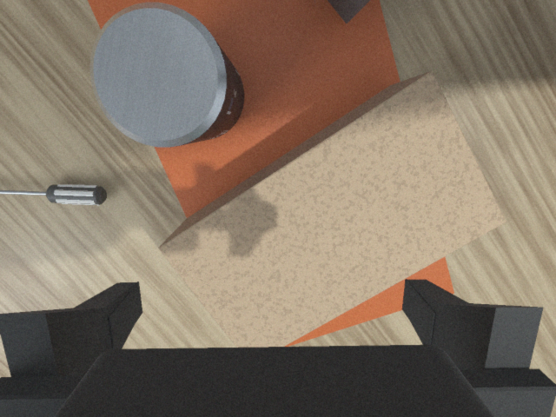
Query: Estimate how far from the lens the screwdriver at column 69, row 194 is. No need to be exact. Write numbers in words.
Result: Two hundred eighty-three millimetres.
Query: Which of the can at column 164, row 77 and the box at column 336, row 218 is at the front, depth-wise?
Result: The can.
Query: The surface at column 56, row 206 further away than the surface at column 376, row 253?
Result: Yes.
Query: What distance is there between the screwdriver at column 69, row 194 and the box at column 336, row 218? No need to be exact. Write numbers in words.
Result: Two hundred thirty-two millimetres.
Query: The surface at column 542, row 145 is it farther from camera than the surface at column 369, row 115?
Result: Yes.
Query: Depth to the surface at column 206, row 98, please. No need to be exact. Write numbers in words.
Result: One hundred seventy-five millimetres.
